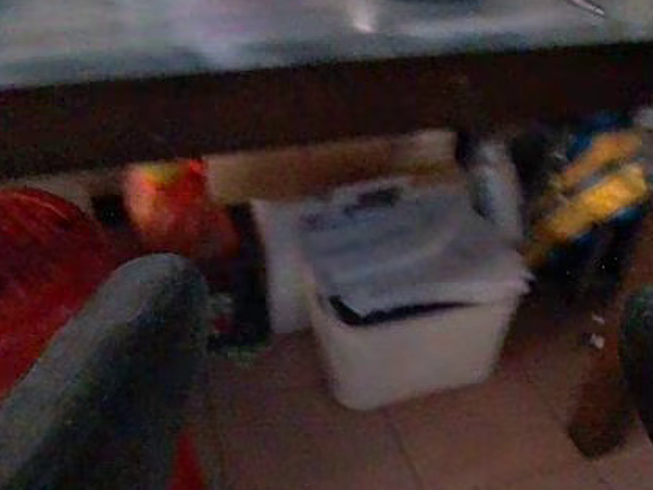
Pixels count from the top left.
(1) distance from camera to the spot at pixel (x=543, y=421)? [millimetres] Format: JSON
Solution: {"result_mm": 1074}
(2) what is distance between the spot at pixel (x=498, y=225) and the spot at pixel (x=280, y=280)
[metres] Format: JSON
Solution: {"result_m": 0.417}
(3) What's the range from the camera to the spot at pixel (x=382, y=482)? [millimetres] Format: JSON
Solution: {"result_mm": 970}
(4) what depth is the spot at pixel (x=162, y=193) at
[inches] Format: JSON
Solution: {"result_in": 41.8}
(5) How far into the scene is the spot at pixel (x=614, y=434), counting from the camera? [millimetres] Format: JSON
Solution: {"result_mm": 1000}
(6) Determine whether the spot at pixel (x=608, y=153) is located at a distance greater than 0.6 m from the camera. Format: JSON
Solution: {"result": true}
